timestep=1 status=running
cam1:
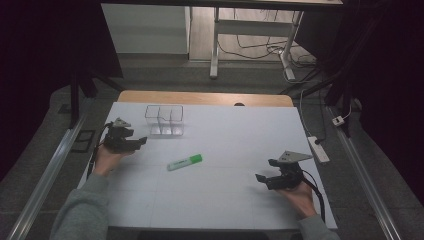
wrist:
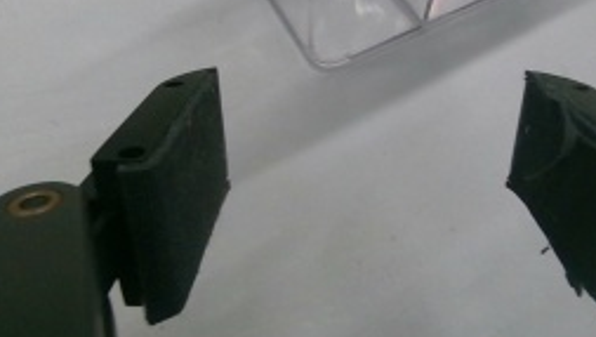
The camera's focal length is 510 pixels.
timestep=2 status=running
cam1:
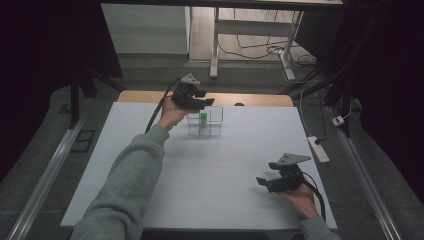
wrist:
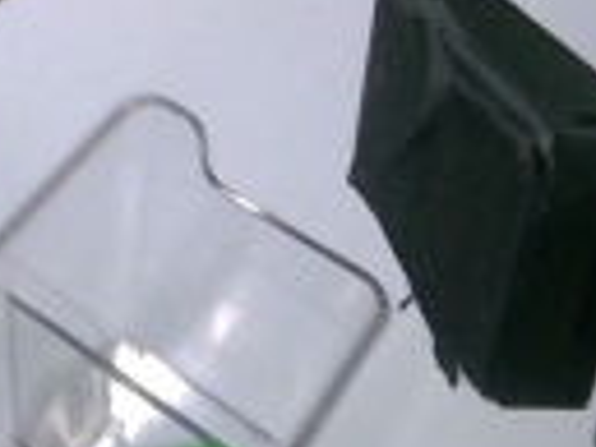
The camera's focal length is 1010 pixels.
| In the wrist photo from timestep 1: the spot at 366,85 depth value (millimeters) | 173 |
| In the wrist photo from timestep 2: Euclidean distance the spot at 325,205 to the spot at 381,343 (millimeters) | 47 |
